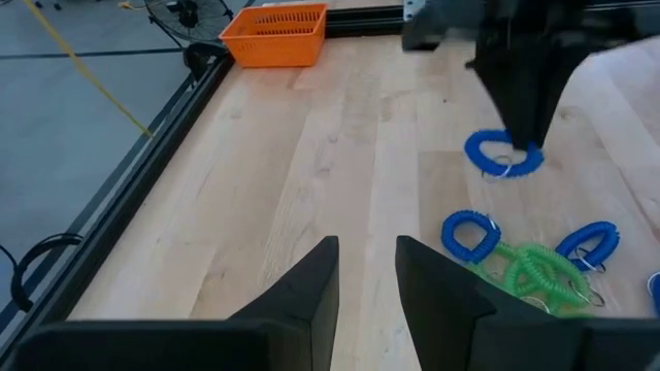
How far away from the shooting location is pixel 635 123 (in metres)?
0.356

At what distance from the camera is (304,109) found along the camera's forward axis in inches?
17.64

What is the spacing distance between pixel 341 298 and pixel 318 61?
0.389 meters

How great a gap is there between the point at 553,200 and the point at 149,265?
38.2 centimetres

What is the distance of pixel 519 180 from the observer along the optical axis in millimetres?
325

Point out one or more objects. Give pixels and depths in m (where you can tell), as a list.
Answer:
- orange basket (275, 37): 0.488 m
- blue keychain (503, 155)

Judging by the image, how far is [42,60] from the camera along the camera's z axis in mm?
2830

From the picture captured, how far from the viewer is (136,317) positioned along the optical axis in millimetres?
280

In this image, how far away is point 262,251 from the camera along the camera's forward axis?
30.8 cm

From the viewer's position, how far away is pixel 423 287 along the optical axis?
7.9cm

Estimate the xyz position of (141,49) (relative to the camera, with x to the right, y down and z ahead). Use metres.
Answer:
(-1.566, -1.141, 2.715)

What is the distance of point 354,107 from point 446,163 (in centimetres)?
14.7

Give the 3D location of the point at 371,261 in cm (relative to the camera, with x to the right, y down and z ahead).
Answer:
(3.4, 6.2, 28.7)

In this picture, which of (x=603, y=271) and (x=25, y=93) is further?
(x=25, y=93)

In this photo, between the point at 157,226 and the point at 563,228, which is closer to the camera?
the point at 563,228

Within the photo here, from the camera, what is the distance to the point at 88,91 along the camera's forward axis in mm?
2372

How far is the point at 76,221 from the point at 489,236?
1830mm

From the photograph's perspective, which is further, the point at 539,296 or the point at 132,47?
the point at 132,47
